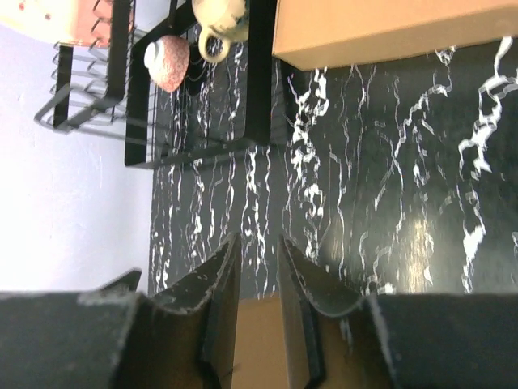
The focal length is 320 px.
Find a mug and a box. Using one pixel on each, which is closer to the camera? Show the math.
Mug: at (166, 56), depth ≈ 61.5 cm
Box: at (328, 32), depth ≈ 33.1 cm
Comparison: 33.1 < 61.5
Answer: box
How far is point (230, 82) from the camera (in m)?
0.564
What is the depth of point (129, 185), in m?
0.801
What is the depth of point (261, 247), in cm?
50.0
